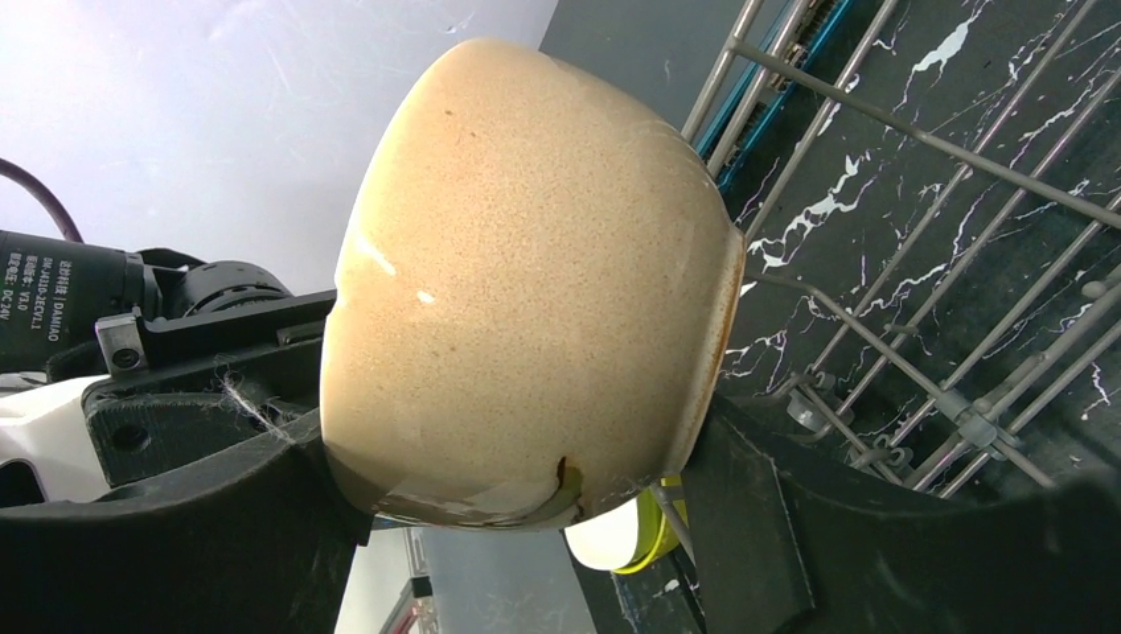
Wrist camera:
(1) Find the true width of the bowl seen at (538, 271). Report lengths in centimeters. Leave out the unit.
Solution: 7.1
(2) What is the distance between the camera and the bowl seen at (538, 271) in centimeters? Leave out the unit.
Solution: 9.5
